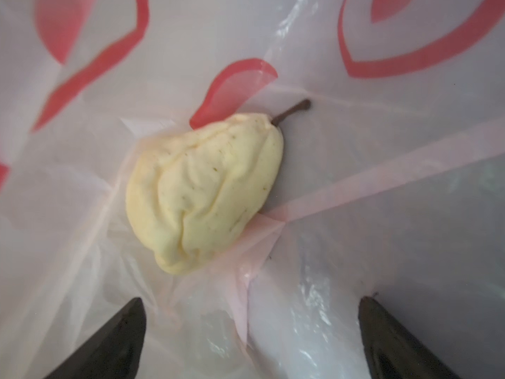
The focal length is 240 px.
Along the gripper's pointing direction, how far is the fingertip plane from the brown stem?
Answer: 5.0 cm
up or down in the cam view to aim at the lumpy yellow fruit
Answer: up
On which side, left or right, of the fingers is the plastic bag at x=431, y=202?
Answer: right
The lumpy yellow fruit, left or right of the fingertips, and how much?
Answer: 2.0 cm left
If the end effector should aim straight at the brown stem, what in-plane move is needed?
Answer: 2.6 cm right and 6.5 cm up
